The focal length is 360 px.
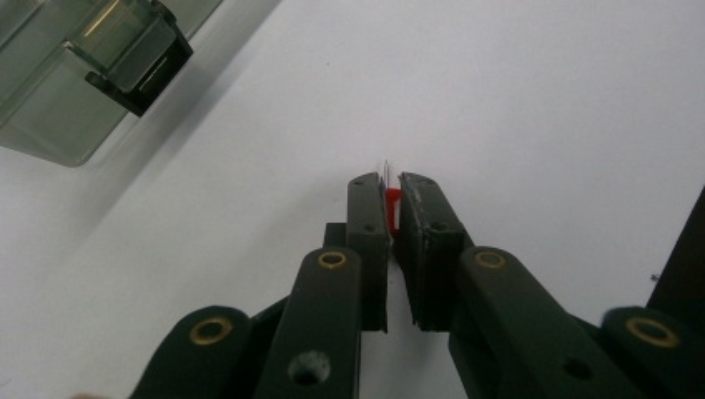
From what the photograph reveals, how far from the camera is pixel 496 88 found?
12.1 centimetres

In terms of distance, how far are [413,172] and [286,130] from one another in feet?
0.142

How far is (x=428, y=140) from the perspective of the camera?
11.8cm

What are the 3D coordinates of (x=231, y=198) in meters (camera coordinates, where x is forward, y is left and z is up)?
(0.114, 0.038, 0.000)

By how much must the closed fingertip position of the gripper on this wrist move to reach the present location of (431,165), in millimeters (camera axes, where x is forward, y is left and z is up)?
(5, -16, 13)

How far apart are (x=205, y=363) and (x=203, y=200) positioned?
0.072m

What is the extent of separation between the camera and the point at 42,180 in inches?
4.47

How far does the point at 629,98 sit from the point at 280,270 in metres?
0.129

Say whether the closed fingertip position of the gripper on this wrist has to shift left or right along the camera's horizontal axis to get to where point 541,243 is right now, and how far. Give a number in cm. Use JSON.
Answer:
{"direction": "right", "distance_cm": 4.9}

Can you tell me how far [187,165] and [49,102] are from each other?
0.124 feet

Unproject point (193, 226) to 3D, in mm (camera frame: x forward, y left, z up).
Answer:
(112, 50, -8)

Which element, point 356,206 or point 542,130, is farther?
point 542,130

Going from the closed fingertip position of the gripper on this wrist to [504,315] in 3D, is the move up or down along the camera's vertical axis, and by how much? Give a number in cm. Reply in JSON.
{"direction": "down", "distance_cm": 1.6}

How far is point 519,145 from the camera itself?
11.8 cm

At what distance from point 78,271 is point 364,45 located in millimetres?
116

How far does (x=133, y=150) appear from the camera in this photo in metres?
0.116

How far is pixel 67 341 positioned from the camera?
0.106m

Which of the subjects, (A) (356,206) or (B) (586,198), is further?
(B) (586,198)

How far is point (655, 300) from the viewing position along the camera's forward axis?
110 millimetres

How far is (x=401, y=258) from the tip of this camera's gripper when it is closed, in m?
0.024

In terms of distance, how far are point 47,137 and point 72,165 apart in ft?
0.058

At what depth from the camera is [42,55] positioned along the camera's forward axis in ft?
0.260

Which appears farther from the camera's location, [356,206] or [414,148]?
[414,148]

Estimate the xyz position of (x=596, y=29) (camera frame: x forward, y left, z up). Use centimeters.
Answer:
(12.5, -8.5, 6.0)

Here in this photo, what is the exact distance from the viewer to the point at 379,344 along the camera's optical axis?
0.107 m
